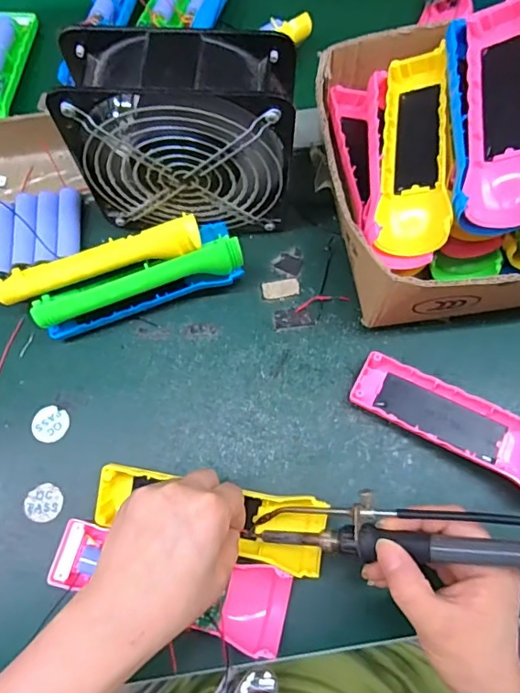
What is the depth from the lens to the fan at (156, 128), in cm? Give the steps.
Opposite edges: (47, 109), (295, 109)
Physical span parallel to the image plane ≈ 17.8 cm
Span in the image = 295 − 47 = 248 px
Focal length ≈ 510 px
Depth = focal length × physical span ÷ span in the image = 510 × 17.8 ÷ 248 = 36.6 cm
